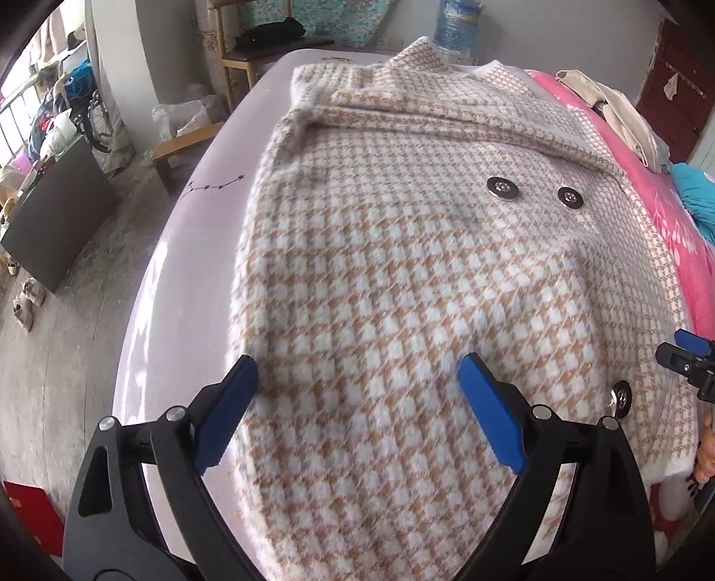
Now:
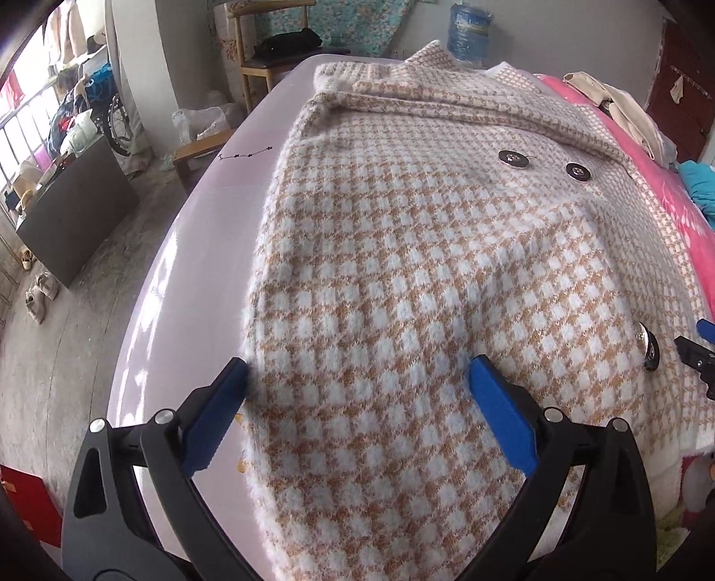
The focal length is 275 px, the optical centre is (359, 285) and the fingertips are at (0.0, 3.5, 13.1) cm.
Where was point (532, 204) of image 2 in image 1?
[518, 252]
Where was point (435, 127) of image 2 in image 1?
[419, 146]
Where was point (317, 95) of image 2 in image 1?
[291, 112]
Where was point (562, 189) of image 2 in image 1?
[552, 225]
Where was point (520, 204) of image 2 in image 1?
[506, 252]
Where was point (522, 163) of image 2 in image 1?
[511, 194]
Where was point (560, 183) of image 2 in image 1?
[551, 217]
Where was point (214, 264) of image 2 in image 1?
[191, 321]
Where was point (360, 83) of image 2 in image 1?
[340, 94]
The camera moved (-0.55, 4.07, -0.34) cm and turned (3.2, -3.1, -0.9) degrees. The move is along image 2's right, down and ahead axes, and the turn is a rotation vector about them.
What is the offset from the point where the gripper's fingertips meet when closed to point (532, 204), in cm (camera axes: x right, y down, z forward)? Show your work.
Match in image 1: (518, 252)
Lens distortion: too large to triangulate
Depth by eye ~ 14.0 cm
Right of the camera ~ 10.6 cm
Down from the camera ~ -5.0 cm
Offset = (right, down, depth) - fingertips = (10.6, -5.0, 14.0) - (0.0, 3.5, 13.1) = (10.6, -8.5, 0.9) cm
Would the fingertips close on that exact spot? no
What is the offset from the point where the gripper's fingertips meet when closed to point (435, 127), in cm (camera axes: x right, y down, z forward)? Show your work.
Match in image 1: (419, 146)
Lens distortion: too large to triangulate
Depth by eye ~ 21.8 cm
Right of the camera ~ 7.0 cm
Down from the camera ~ -14.7 cm
Offset = (right, down, depth) - fingertips = (7.0, -14.7, 21.8) - (0.0, 3.5, 13.1) = (7.0, -18.2, 8.7) cm
Would the fingertips close on that exact spot? no
